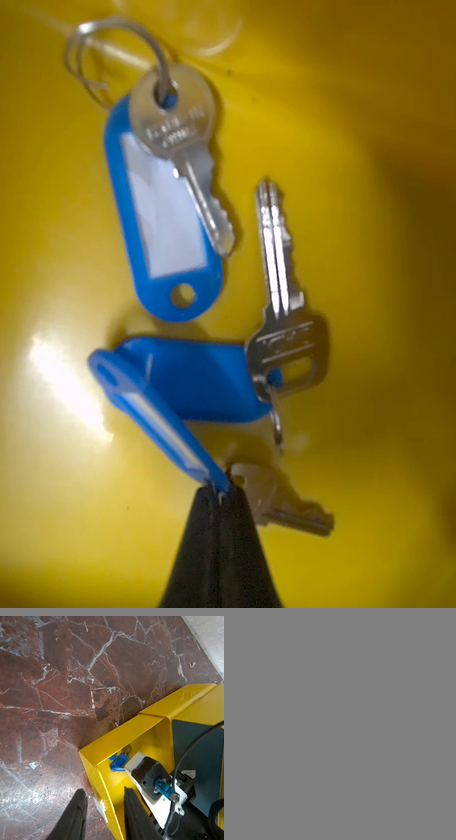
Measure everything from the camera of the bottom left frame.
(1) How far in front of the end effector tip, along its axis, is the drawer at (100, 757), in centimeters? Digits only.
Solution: 8.0
